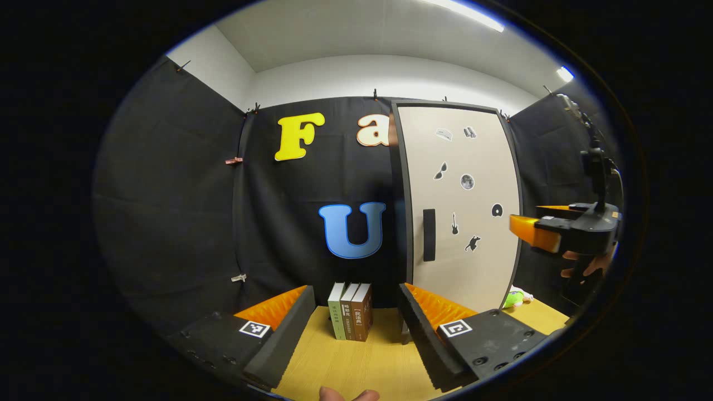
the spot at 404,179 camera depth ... 0.446 meters
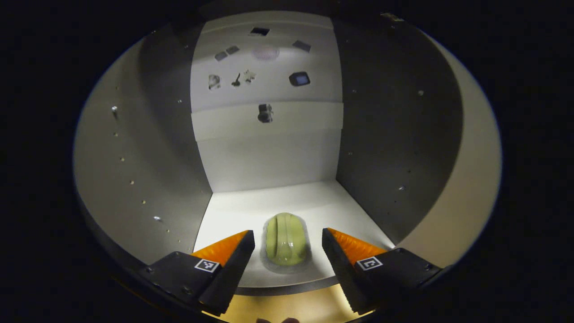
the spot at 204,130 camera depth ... 0.278 meters
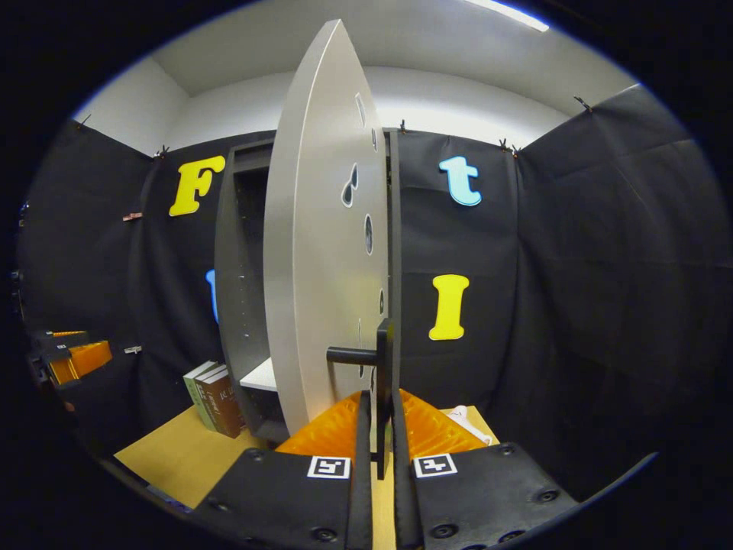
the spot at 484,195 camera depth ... 0.986 meters
